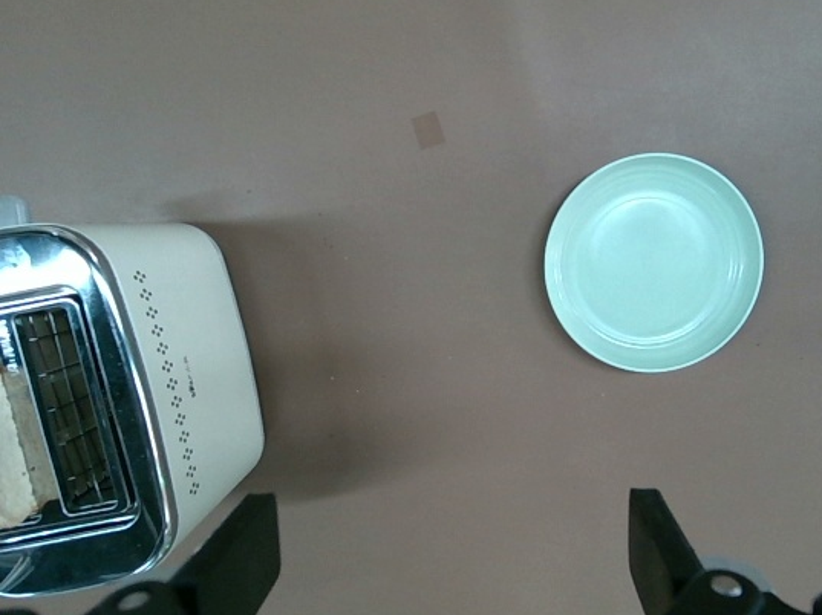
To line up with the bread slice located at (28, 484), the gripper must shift left.
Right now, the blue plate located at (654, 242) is 42.6 cm from the gripper tips.
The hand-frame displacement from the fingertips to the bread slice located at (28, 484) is 29.5 cm left, 9.0 cm down and 21.3 cm forward.
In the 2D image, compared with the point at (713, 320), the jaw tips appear lower.
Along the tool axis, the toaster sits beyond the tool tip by 21.8 cm.
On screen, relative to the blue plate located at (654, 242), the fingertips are lower.
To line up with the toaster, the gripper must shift left.
